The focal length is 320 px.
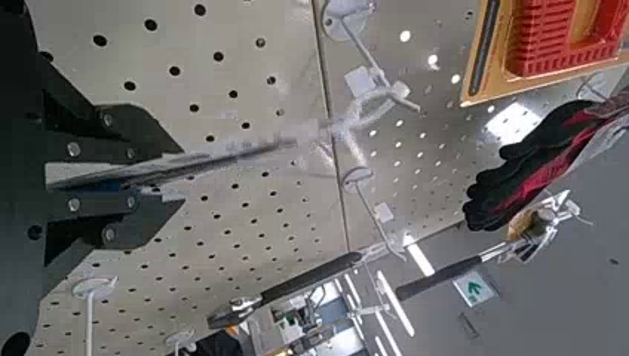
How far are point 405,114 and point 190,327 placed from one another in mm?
389

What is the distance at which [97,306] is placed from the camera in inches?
13.09

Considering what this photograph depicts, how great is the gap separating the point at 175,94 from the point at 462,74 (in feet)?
0.819

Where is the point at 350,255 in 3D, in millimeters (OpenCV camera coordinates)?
(31, 67, 290)

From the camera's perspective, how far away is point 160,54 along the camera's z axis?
0.636 ft

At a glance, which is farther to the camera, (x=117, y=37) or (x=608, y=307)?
(x=608, y=307)

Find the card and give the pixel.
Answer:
(223, 159)

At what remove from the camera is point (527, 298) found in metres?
2.108

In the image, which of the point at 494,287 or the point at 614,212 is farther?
the point at 494,287

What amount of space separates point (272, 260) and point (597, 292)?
79.85 inches

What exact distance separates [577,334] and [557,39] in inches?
93.81

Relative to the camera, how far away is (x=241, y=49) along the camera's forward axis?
0.210m

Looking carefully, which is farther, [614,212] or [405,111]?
[614,212]

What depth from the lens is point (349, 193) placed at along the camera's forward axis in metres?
0.365

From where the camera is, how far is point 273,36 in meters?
0.212

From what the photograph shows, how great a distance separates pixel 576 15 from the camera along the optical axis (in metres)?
0.196

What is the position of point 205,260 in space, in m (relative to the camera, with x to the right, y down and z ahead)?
(-0.120, 0.085, 0.347)

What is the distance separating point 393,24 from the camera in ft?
0.784
